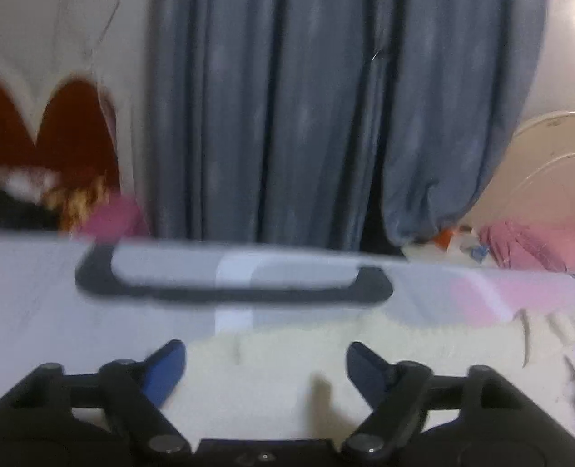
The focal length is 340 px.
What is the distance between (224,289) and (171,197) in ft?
2.959

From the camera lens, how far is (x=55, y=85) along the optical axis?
0.871m

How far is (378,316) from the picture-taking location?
22.0 centimetres

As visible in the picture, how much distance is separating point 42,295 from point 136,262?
8.0cm

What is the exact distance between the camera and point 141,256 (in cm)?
25.1

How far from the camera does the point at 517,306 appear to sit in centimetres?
25.4

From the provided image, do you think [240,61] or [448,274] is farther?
[240,61]

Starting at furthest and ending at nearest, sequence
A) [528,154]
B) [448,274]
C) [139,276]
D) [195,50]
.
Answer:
[528,154], [195,50], [448,274], [139,276]

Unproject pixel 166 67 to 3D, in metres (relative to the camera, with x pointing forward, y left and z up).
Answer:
(0.874, 0.348, 0.504)

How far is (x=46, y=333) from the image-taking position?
162mm

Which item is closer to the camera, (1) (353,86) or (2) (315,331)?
(2) (315,331)

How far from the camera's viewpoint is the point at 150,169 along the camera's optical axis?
3.413ft

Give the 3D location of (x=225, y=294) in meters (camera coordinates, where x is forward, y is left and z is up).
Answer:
(0.226, 0.043, -0.042)

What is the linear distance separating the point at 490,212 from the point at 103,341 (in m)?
1.426

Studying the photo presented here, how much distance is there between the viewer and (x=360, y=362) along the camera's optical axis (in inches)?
4.77

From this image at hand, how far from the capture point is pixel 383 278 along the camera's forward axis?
273 millimetres

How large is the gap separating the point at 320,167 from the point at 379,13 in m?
0.565

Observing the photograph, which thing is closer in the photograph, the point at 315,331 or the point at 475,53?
the point at 315,331

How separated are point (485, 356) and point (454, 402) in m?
0.146

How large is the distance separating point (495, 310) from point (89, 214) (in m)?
1.008

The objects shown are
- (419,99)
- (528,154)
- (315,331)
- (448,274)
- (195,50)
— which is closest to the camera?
(315,331)

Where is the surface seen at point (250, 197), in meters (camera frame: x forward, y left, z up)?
(1.072, 0.118, 0.117)

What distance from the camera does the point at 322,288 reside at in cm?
24.9
